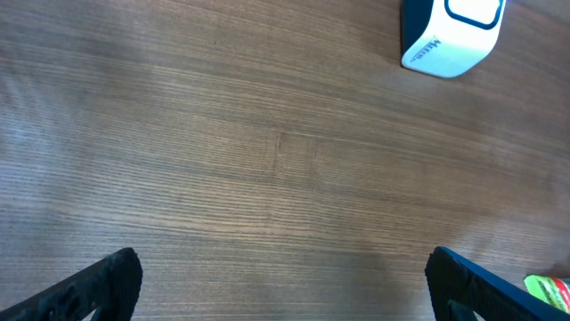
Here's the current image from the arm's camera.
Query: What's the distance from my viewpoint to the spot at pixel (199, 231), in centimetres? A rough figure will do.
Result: 23 centimetres.
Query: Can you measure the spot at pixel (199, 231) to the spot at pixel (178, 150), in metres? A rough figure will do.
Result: 0.07 metres.
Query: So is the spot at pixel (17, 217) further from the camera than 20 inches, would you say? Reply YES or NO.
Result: NO.
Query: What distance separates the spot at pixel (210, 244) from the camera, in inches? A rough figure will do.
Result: 9 inches.
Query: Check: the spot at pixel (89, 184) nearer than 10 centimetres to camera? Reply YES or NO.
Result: NO.
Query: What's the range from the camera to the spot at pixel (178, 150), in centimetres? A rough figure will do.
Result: 24 centimetres.
